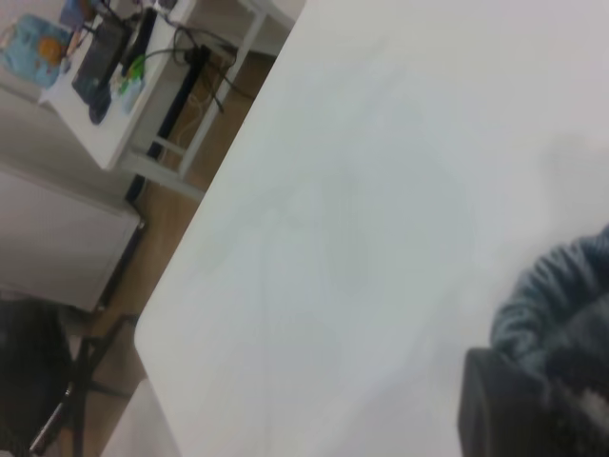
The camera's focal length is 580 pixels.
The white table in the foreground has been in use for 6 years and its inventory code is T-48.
Estimate the distance between the camera and the surface at (561, 27).
14.9 inches
Which sits in front relative to the camera, the surface at (448, 201) or the wooden floor near (176, 214)?
the surface at (448, 201)
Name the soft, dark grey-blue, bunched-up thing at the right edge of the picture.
It is a piece of dark grey-blue fabric.
Is the surface at (244, 170) more in the foreground than the surface at (550, 96)?
no
How far away from the viewer does the surface at (473, 416) sit?
4.6 inches
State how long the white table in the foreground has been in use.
The white table has been in use for 6 years.
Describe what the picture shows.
A tilted, blurry view shows a white tabletop with dark bunched fabric at the right, and a cluttered white desk above a brown floor in the background.
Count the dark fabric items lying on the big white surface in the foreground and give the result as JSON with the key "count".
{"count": 1}
